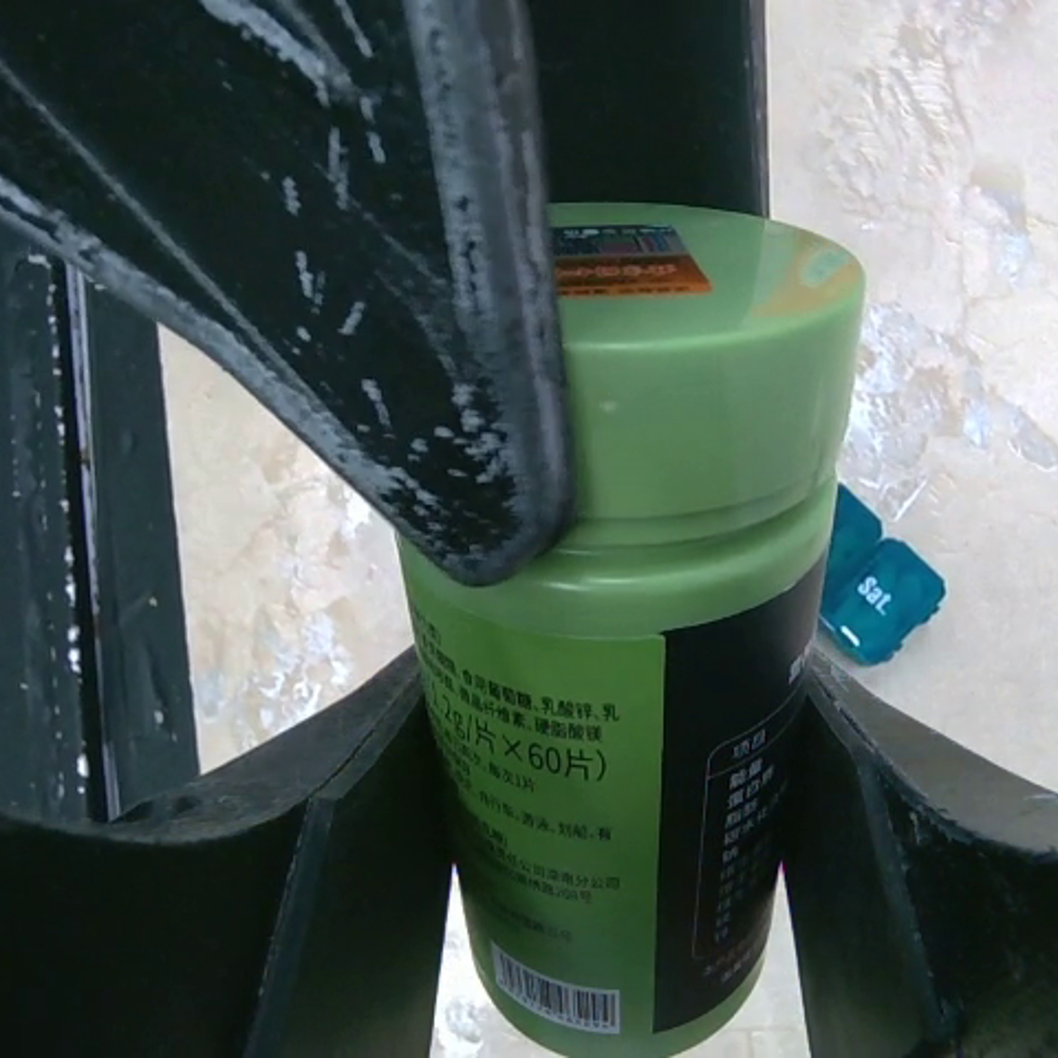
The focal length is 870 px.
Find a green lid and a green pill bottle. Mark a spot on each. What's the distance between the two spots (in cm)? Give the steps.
Green lid: at (710, 325), depth ≈ 6.9 cm
Green pill bottle: at (613, 693), depth ≈ 8.7 cm
Gap across the image ≈ 3.3 cm
Depth gap = 8.7 - 6.9 = 1.8 cm
Total distance = sqrt(gap across the image^2 + depth gap^2) = sqrt(3.3^2 + 1.8^2) = 3.8 cm
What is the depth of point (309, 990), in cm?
7.0
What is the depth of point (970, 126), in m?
0.35
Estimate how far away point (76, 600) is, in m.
0.33
